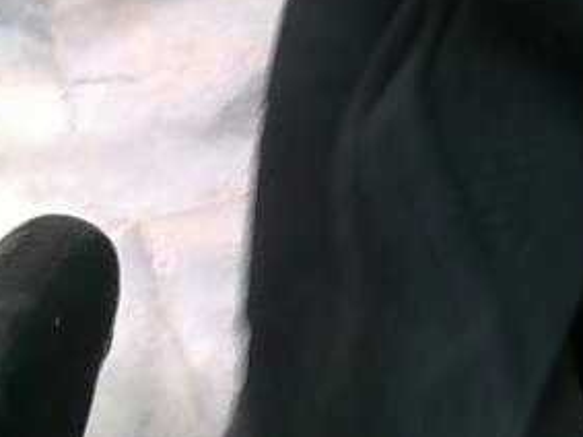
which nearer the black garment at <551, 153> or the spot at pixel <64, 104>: the black garment at <551, 153>
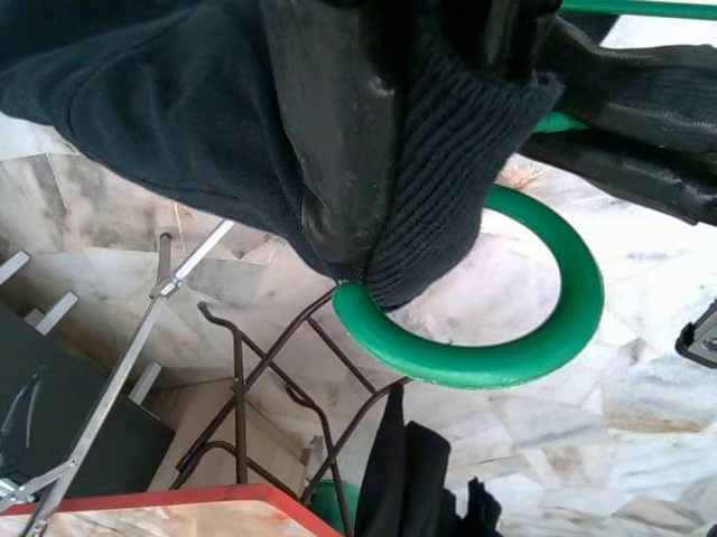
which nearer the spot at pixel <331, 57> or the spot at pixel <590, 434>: the spot at pixel <331, 57>
